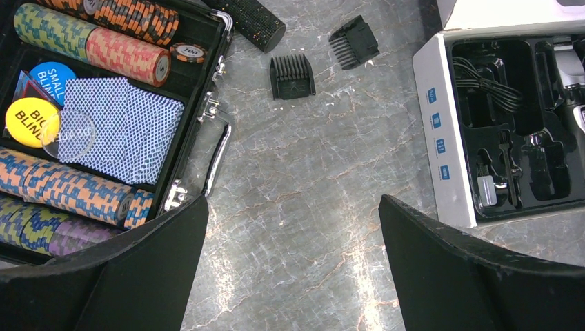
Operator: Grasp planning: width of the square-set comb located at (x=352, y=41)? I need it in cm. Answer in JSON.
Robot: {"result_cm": 4.7}
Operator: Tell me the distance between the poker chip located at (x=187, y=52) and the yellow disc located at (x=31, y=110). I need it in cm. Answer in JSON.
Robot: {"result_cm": 16.4}
